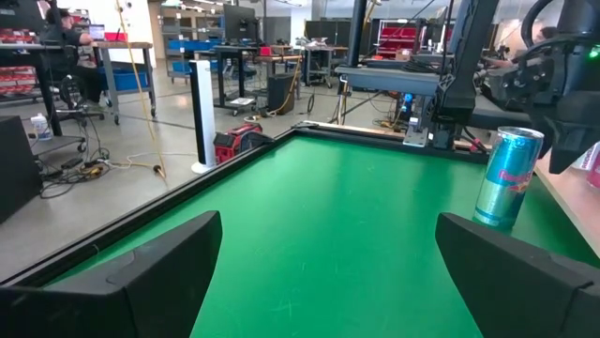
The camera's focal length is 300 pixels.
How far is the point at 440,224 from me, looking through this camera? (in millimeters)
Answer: Looks like 107 millimeters.
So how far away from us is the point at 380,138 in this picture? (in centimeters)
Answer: Maybe 78.0 centimeters.
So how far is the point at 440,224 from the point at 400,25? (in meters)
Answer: It comes to 5.411 meters.
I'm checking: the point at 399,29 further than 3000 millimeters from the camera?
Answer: Yes
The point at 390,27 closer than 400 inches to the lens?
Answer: Yes
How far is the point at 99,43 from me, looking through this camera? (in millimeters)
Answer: It's about 2789 millimeters away.
